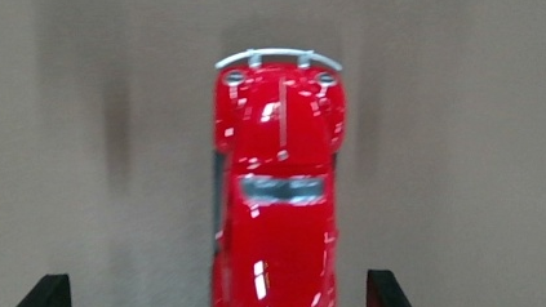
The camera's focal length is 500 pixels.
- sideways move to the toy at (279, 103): 1.9 cm right
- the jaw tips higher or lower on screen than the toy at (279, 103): lower
